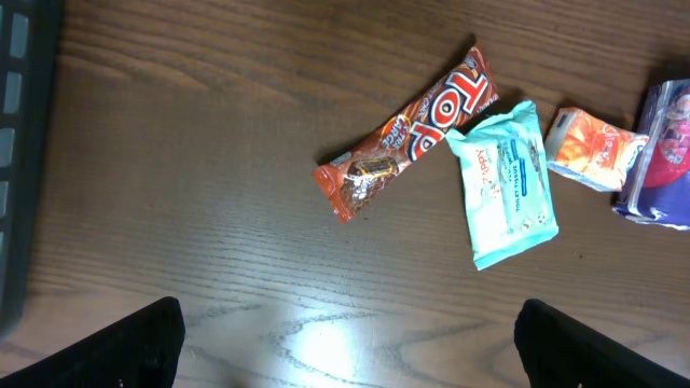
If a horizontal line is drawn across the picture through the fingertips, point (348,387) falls below it.
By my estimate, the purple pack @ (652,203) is 281 millimetres from the camera.
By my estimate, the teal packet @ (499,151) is 279 millimetres from the camera.
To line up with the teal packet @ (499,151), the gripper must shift right.
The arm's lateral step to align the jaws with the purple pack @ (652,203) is 247 millimetres right.
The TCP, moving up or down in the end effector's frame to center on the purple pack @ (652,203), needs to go 58 millimetres down.
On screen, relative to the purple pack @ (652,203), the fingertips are lower.
